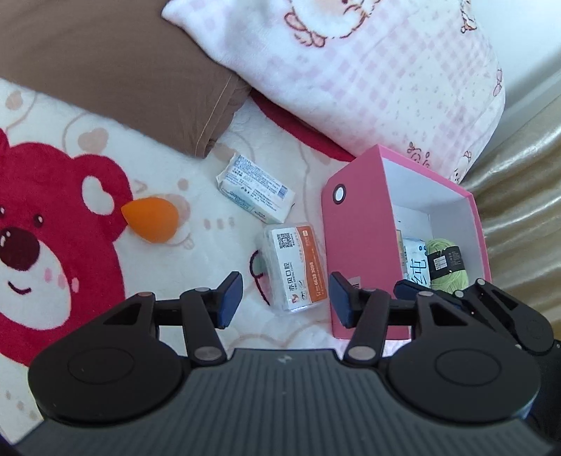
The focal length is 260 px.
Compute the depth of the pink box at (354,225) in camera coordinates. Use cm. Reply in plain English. Looking through the camera, the pink box at (354,225) is about 27.9 centimetres away.
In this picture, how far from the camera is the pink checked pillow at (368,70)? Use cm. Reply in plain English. In this image, the depth of the pink checked pillow at (368,70) is roughly 27.4 centimetres.
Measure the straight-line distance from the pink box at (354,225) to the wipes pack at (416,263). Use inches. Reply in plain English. The distance from the pink box at (354,225) to the wipes pack at (416,263) is 6.7 inches.
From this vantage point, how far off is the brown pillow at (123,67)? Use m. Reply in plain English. The distance between the lens and the brown pillow at (123,67) is 0.188 metres.
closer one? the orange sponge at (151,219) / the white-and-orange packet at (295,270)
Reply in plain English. Between the orange sponge at (151,219) and the white-and-orange packet at (295,270), the one that comes first in depth is the orange sponge.
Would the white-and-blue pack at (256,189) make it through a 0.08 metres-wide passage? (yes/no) Yes
